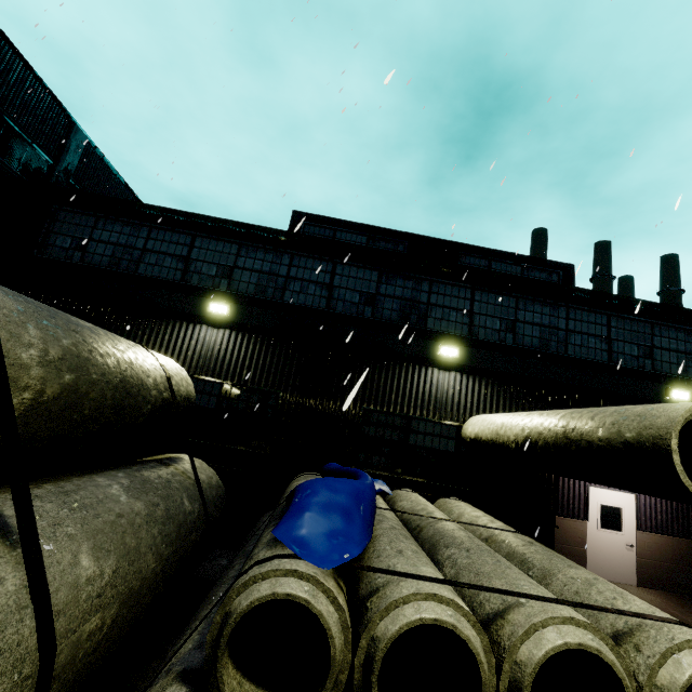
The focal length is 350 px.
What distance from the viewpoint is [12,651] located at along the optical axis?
2.01m

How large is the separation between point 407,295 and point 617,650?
7738 millimetres

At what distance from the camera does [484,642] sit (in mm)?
2617

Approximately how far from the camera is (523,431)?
19.6ft

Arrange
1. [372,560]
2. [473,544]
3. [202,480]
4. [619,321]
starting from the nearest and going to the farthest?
[372,560] → [473,544] → [202,480] → [619,321]

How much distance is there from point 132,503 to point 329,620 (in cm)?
254

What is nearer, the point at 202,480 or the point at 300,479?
the point at 202,480

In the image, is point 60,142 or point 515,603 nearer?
point 515,603

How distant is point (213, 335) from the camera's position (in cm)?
871

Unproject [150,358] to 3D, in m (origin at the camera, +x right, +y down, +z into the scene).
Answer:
(-3.08, 0.20, 5.45)

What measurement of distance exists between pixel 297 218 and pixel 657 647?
13.1 m

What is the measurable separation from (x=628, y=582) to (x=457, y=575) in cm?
1023

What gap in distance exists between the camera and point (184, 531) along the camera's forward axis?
445 centimetres

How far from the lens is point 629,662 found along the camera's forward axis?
9.16 feet

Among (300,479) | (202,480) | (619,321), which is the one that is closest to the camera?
(202,480)

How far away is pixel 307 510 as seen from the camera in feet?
11.0

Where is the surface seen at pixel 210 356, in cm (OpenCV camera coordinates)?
(-337, 26, 859)

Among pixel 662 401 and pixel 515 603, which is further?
pixel 662 401

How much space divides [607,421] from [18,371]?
617 centimetres

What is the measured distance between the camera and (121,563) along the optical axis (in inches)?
123

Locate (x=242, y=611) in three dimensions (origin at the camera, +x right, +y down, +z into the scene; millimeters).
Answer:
(-736, 1891, 2465)

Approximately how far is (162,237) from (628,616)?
36.5 feet

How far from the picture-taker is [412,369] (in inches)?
348
